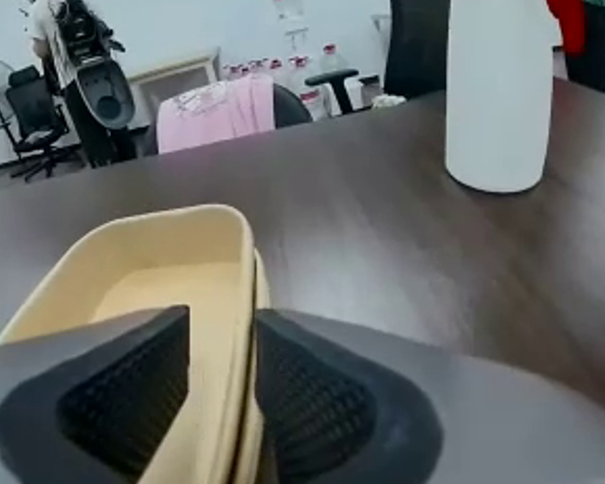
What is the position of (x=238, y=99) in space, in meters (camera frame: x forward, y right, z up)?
(0.641, -0.134, 0.314)

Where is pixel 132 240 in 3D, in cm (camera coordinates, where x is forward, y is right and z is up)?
(14.9, -8.6, -0.3)

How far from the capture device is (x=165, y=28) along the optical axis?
2262mm

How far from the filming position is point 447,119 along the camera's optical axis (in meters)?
0.266

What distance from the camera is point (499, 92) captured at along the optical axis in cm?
21.0

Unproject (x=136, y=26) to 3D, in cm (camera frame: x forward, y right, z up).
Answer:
(219.6, -150.0, 198.9)

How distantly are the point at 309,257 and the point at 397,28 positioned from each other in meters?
1.291

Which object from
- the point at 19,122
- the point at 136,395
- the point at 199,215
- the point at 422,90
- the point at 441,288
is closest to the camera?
the point at 136,395

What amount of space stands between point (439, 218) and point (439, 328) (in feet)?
0.328

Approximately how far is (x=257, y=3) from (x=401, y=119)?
273.6cm

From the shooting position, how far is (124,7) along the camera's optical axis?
2062 millimetres

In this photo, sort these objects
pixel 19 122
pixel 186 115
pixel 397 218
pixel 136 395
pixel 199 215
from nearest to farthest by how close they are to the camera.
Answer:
pixel 136 395
pixel 199 215
pixel 397 218
pixel 186 115
pixel 19 122

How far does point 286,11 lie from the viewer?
2.359 metres

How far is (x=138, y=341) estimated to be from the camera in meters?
0.083

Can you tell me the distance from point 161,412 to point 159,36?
10.467ft

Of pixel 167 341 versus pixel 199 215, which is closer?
pixel 167 341

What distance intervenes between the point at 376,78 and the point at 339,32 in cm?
57.5

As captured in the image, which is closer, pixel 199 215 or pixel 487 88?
pixel 199 215

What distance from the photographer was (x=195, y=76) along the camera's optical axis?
8.649 ft

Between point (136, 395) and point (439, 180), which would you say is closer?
point (136, 395)

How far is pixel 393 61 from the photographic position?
1180 millimetres

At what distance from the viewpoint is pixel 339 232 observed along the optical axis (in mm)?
258

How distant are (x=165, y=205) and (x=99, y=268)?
0.187 metres
